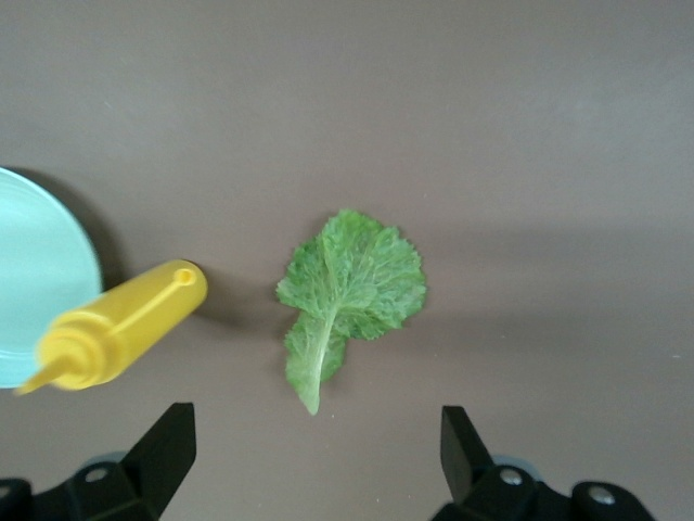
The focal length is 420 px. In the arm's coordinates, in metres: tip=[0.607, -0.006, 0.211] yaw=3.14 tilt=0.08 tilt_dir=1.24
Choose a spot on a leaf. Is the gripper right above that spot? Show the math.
Leaf: pixel (355, 281)
Going straight down, the gripper lands at: (340, 289)
Offset right in the image ≈ 0.012 m
Offset up in the image ≈ 0.006 m
Image right, in the arm's axes = (cos(yaw), sin(yaw)) = (cos(3.14), sin(3.14)) = (-1.000, 0.002)
Image up, in the arm's axes = (-sin(yaw), cos(yaw)) = (-0.002, -1.000)
Move = offset right · image right + offset up · image up = 0.012 · (-1.000, 0.002) + 0.006 · (-0.002, -1.000) = (-0.012, -0.006) m
New position = tip + move = (0.607, -0.006) + (-0.012, -0.006) = (0.595, -0.012) m
Length of the move = √((-0.012)² + (-0.006)²) = 0.013 m
Lined up (within 0.02 m)? 0.013 < 0.02, so yes
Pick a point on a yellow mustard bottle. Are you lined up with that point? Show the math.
Yellow mustard bottle: pixel (94, 341)
Going straight down, the gripper lands at: (340, 289)
Offset right in the image ≈ -0.129 m
Offset up in the image ≈ 0.006 m (measured parallel to the ground, though from here the point appears below the landing spot)
Image right, in the arm's axes = (cos(yaw), sin(yaw)) = (cos(3.14), sin(3.14)) = (-1.000, 0.002)
Image up, in the arm's axes = (-sin(yaw), cos(yaw)) = (-0.002, -1.000)
Move = offset right · image right + offset up · image up = -0.129 · (-1.000, 0.002) + 0.006 · (-0.002, -1.000) = (0.129, -0.006) m
New position = tip + move = (0.607, -0.006) + (0.129, -0.006) = (0.736, -0.012) m
Length of the move = √(0.129² + (-0.006)²) = 0.129 m
Lined up (within 0.02 m)? 0.129 ≥ 0.02, so no
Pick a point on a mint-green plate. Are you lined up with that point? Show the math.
Mint-green plate: pixel (49, 263)
Going straight down, the gripper lands at: (340, 289)
Offset right in the image ≈ -0.255 m
Offset up in the image ≈ 0.023 m
Image right, in the arm's axes = (cos(yaw), sin(yaw)) = (cos(3.14), sin(3.14)) = (-1.000, 0.002)
Image up, in the arm's axes = (-sin(yaw), cos(yaw)) = (-0.002, -1.000)
Move = offset right · image right + offset up · image up = -0.255 · (-1.000, 0.002) + 0.023 · (-0.002, -1.000) = (0.255, -0.024) m
New position = tip + move = (0.607, -0.006) + (0.255, -0.024) = (0.862, -0.030) m
Length of the move = √(0.255² + (-0.024)²) = 0.256 m
Lined up (within 0.02 m)? 0.256 ≥ 0.02, so no
